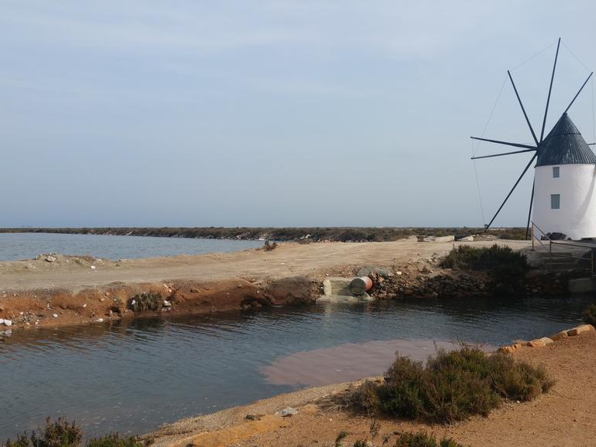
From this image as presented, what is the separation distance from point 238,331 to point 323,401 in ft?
27.3

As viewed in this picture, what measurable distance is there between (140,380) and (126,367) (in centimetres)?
123

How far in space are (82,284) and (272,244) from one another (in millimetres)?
16361

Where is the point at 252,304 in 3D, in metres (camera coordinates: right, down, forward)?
(-1.61, 2.90, 19.66)

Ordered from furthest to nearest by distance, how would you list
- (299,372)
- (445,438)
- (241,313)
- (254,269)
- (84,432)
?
(254,269) → (241,313) → (299,372) → (84,432) → (445,438)

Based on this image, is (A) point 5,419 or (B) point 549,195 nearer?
(A) point 5,419

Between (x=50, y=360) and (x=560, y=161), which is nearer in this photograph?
(x=50, y=360)

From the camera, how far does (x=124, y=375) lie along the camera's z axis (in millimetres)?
11261

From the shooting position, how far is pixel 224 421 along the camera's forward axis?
7.36 meters

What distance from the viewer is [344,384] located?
8930 mm

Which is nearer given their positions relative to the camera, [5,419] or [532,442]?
[532,442]

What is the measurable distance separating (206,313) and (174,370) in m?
6.96

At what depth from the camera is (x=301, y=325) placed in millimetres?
16403

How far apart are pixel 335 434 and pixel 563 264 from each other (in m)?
20.7

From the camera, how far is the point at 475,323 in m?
16.5

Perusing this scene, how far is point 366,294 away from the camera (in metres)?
21.5

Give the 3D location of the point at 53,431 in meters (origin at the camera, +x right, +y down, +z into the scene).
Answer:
(-2.77, 2.36, 6.39)

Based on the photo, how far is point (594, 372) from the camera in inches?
323

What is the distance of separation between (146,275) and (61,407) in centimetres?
1247

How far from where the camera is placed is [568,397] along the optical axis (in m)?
7.07

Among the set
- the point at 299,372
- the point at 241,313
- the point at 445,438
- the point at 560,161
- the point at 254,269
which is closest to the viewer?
the point at 445,438

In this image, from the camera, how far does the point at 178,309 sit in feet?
60.8

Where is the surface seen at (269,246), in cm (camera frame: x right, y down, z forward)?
(-168, 138, 3312)
